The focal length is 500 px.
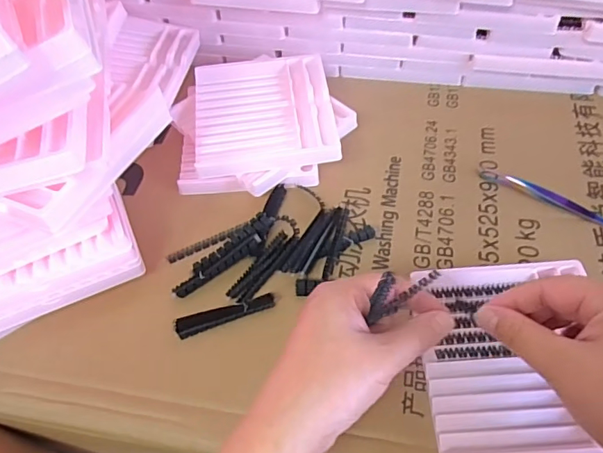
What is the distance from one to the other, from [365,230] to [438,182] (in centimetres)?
9.3

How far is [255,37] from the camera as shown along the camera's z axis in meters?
0.546

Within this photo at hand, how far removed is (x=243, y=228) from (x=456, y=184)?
0.201m

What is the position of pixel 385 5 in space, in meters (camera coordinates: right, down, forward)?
(0.084, -0.219, 0.494)

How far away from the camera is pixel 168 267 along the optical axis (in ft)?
1.388

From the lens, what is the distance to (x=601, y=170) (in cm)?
45.9

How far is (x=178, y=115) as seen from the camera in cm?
51.0

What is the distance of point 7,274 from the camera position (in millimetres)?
366

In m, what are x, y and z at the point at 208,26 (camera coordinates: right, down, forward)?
(-0.102, -0.221, 0.550)

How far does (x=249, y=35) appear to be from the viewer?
55.4 cm

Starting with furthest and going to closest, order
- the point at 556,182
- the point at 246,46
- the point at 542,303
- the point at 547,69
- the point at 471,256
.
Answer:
1. the point at 246,46
2. the point at 547,69
3. the point at 556,182
4. the point at 471,256
5. the point at 542,303

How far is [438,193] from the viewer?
461 mm

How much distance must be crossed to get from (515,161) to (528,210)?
6.0cm

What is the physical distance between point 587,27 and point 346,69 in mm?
239

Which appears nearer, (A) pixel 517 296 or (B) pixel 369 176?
(A) pixel 517 296

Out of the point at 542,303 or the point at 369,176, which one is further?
the point at 369,176

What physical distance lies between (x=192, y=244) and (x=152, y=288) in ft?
0.165

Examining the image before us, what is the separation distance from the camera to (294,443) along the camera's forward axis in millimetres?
260

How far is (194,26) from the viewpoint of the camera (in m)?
0.554

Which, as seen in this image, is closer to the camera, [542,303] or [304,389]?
[304,389]

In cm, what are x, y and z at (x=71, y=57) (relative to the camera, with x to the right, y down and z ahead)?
(-12.1, -8.9, 26.3)

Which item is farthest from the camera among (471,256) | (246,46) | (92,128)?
(246,46)

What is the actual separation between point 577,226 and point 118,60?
0.453 meters
